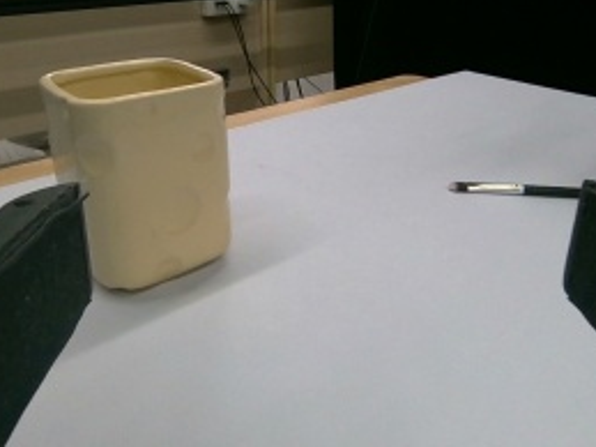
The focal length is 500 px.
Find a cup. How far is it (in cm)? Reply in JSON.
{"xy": [136, 130], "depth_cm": 23.6}
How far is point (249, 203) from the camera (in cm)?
37.1
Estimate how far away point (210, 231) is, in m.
0.29
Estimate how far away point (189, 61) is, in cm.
163.6
